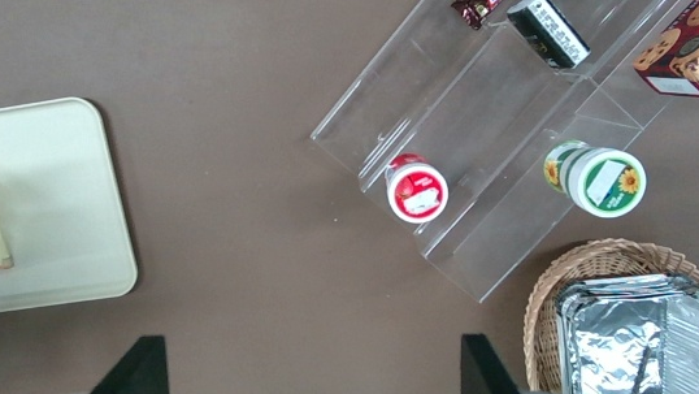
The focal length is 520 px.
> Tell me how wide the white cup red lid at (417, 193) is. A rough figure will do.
2 inches
